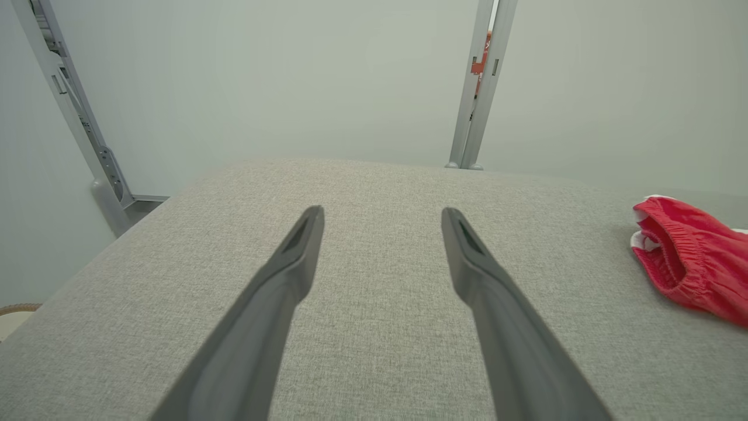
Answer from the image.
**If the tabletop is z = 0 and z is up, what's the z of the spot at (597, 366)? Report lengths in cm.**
It's 0.0 cm up.

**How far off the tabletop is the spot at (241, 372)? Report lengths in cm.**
Its height is 13.5 cm.

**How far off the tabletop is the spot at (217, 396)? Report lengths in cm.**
It's 13.6 cm up.

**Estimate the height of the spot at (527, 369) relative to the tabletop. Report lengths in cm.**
Its height is 13.7 cm.

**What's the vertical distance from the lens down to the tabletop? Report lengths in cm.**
The camera is at 19.5 cm.

